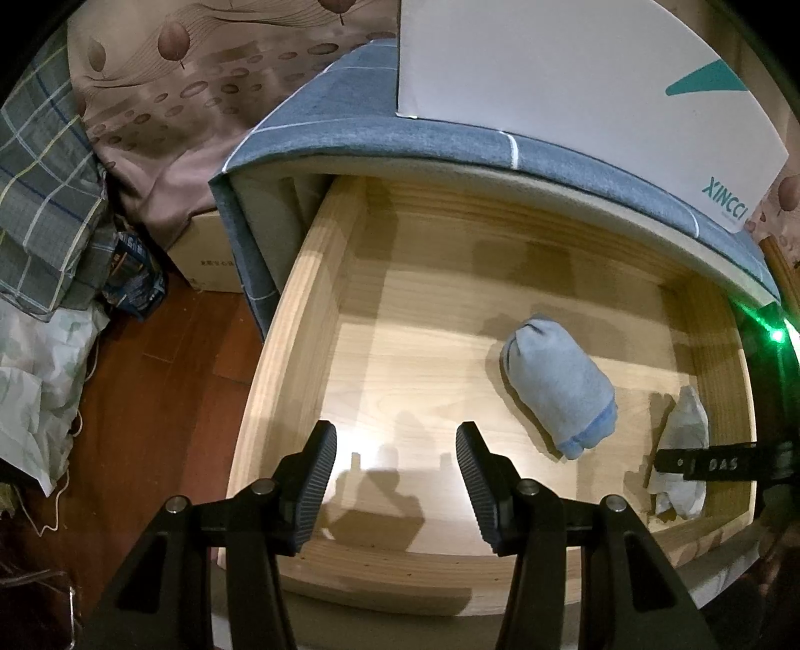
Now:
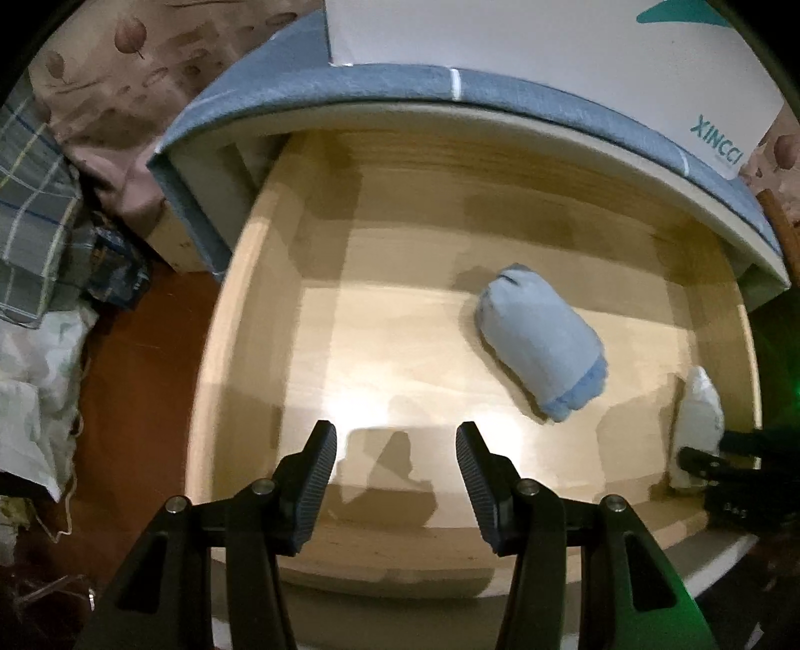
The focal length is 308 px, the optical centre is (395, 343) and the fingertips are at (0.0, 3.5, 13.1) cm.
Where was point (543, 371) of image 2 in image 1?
[560, 413]
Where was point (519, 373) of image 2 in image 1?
[538, 414]
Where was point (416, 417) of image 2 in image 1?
[441, 452]
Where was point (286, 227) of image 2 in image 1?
[333, 263]
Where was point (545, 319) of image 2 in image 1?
[565, 365]
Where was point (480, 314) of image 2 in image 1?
[506, 359]
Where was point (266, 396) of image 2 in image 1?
[303, 424]
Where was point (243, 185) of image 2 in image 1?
[294, 217]
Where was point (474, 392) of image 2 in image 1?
[495, 431]
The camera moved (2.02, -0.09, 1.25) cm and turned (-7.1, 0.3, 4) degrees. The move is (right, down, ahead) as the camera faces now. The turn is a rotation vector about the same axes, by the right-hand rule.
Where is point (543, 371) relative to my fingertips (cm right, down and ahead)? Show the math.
Match in image 1: (560, 413)
Lens distortion: too large to triangulate
Depth ~ 15.8 cm
Right of the camera ~ 8.3 cm
Down from the camera ~ 1.6 cm
Offset = (right, down, depth) - fingertips = (8.3, 1.6, 15.8) - (0.0, 3.5, 13.1) = (8.3, -1.9, 2.7) cm
Would the fingertips close on that exact spot? no
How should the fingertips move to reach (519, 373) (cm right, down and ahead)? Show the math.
Match in image 1: (538, 414)
Lens distortion: too large to triangulate
Depth ~ 17.3 cm
Right of the camera ~ 7.4 cm
Down from the camera ~ 1.8 cm
Offset = (right, down, depth) - fingertips = (7.4, 1.8, 17.3) - (0.0, 3.5, 13.1) = (7.4, -1.7, 4.2) cm
Would the fingertips close on that exact spot? no
